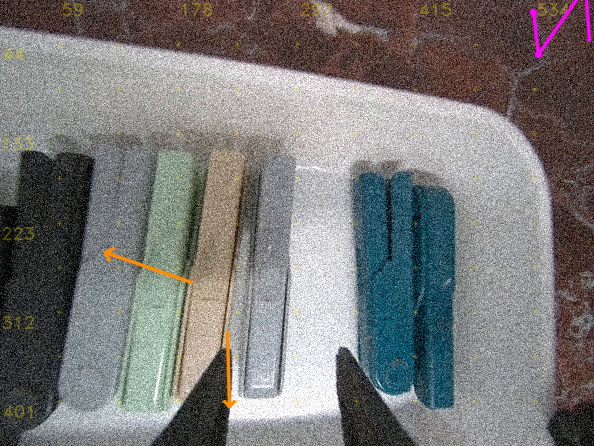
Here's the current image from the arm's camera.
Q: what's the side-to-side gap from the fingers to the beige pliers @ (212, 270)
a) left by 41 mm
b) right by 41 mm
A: a
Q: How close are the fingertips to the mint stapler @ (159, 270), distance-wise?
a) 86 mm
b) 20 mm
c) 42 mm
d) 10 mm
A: a
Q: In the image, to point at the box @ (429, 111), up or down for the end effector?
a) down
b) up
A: b
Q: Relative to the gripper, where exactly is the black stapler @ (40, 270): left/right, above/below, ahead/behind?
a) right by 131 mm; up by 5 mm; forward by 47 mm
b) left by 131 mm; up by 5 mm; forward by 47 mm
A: b
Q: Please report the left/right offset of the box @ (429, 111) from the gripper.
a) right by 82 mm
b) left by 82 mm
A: a
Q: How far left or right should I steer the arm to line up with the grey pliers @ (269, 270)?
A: Left by 8 mm
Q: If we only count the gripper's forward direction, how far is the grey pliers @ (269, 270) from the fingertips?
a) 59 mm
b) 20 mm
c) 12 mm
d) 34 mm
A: a
